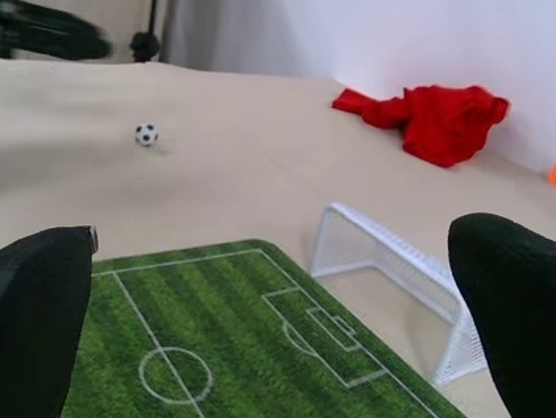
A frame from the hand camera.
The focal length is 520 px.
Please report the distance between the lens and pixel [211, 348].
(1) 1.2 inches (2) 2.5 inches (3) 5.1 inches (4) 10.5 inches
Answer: (4)
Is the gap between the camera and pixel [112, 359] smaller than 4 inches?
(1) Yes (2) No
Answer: (2)
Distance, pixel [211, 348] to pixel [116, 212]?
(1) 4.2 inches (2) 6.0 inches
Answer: (2)
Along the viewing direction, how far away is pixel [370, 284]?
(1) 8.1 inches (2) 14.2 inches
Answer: (2)
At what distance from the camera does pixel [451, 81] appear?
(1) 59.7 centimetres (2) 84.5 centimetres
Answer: (2)
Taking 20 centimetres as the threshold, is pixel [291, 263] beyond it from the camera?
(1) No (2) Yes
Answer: (2)
